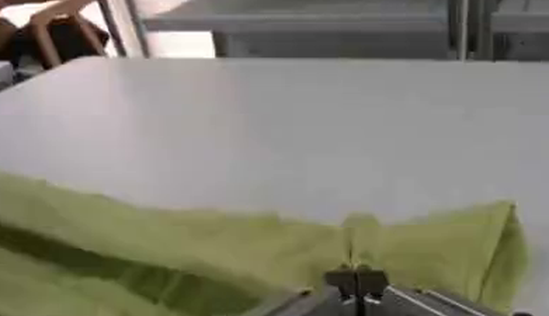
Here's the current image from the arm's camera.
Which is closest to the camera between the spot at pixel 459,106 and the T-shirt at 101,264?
the T-shirt at 101,264

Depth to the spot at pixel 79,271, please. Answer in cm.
37 cm

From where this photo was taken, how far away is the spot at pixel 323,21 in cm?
115 cm

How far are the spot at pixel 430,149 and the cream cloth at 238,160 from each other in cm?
The camera can't see the cream cloth from here.

